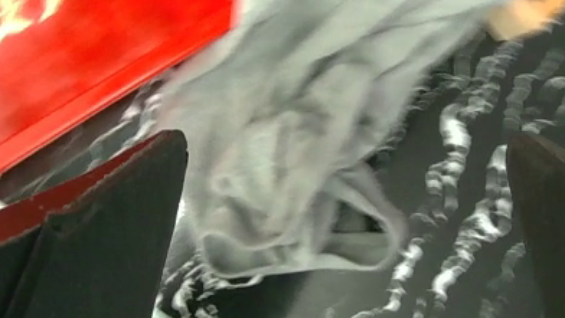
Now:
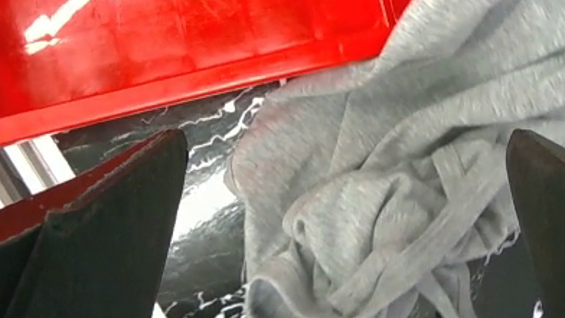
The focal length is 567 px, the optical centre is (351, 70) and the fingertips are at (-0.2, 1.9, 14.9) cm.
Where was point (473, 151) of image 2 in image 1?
[338, 74]
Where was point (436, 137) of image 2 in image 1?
[307, 74]
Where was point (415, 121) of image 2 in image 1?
[289, 68]
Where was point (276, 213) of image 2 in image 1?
[203, 181]
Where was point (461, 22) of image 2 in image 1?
out of view
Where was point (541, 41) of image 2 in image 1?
out of view
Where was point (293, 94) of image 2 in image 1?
[182, 81]
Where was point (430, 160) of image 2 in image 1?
[311, 93]
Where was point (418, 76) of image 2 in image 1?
[275, 31]
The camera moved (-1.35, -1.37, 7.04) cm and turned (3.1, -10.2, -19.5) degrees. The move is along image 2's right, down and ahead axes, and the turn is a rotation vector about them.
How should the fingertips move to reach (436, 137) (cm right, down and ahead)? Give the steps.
In image 1: (307, 74)
Lens distortion: small
Without the rotation = (307, 74) rotated by (-3.1, 10.2, 19.5) degrees = (402, 106)
Disparity in x = 402 - 436 = -34 px
Pixels from centre = 402 - 351 = 51 px
Depth = (focal length * move right - pixels from centre * move ahead) / disparity = (567 * (-1.35) - 51 * 7.04) / (-34) = (-765.45 - 359.04) / (-34) = -1124.49 / (-34) = 33.1 cm
Right of the camera = (x - centre x) * depth / focal length = (436 - 351) * 33.1 / 567 = 5.0 cm
Down from the camera = (y - centre y) * depth / focal length = (137 - 70) * 33.1 / 567 = 3.9 cm
From the fingertips = (right, down, depth) - fingertips = (5.0, 3.9, 33.1) - (-0.2, 1.9, 14.9) = (5.2, 2.0, 18.2) cm
Between the fingers? no
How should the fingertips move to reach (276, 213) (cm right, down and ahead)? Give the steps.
In image 1: (203, 181)
Lens distortion: small
Without the rotation = (203, 181) rotated by (-3.1, 10.2, 19.5) degrees = (272, 170)
Disparity in y = 170 - 213 = -43 px
Pixels from centre = 170 - 70 = 100 px
Depth = (focal length * move down - pixels from centre * move ahead) / disparity = (567 * (-1.37) - 100 * 7.04) / (-43) = (-776.79 - 704) / (-43) = -1480.79 / (-43) = 34.4 cm
Right of the camera = (x - centre x) * depth / focal length = (276 - 351) * 34.4 / 567 = -4.6 cm
Down from the camera = (y - centre y) * depth / focal length = (213 - 70) * 34.4 / 567 = 8.7 cm
From the fingertips = (right, down, depth) - fingertips = (-4.6, 8.7, 34.4) - (-0.2, 1.9, 14.9) = (-4.4, 6.8, 19.5) cm
Between the fingers? no
